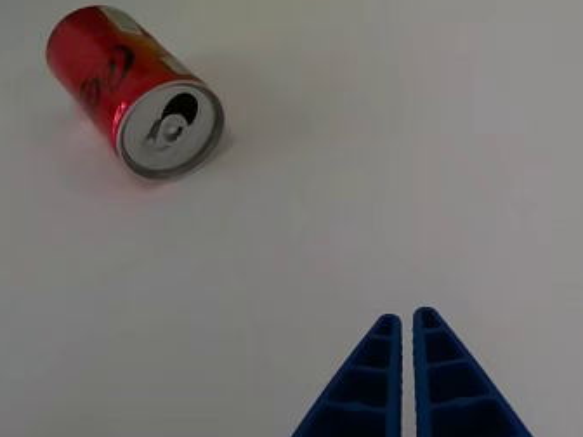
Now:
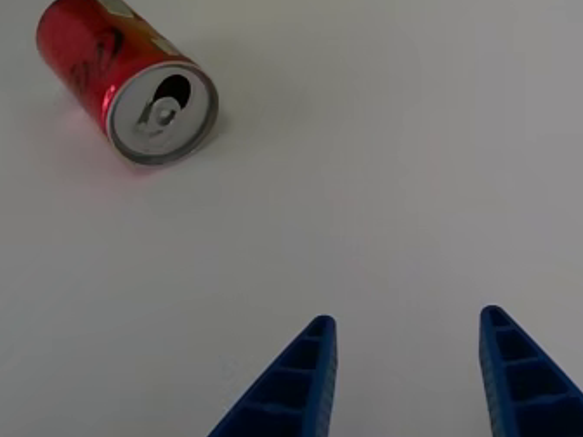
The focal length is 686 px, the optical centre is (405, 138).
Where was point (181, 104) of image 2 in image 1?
[188, 121]
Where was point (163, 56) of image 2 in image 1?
[173, 75]
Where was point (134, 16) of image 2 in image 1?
[143, 33]
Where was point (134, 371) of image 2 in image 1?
[142, 381]
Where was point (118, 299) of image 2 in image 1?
[126, 310]
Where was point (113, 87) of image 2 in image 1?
[124, 104]
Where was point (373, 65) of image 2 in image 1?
[373, 85]
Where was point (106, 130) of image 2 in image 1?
[116, 146]
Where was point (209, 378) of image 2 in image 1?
[214, 389]
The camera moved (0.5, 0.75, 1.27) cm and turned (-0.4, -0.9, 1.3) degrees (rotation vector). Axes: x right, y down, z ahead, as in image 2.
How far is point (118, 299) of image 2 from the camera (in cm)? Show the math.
Match in image 1: (126, 310)
Lens distortion: small
Without the rotation = (126, 310) rotated by (0.4, 0.9, -1.3) degrees = (143, 310)
Shift in x = 143 - 118 = 25 px
Pixels from centre = 143 - 405 = -262 px
Depth = (focal length · move right - pixels from centre · move ahead) / shift = (686 · 0.5 - (-262) · 1.27) / 25 = (343 - (-332.74)) / 25 = 675.74 / 25 = 27.0 cm
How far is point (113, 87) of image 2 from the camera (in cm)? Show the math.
Match in image 1: (124, 104)
Lens distortion: small
Without the rotation = (124, 104) rotated by (0.4, 0.9, -1.3) degrees = (136, 106)
Shift in x = 136 - 113 = 23 px
Pixels from centre = 136 - 405 = -269 px
Depth = (focal length · move right - pixels from centre · move ahead) / shift = (686 · 0.5 - (-269) · 1.27) / 23 = (343 - (-341.63)) / 23 = 684.63 / 23 = 29.8 cm
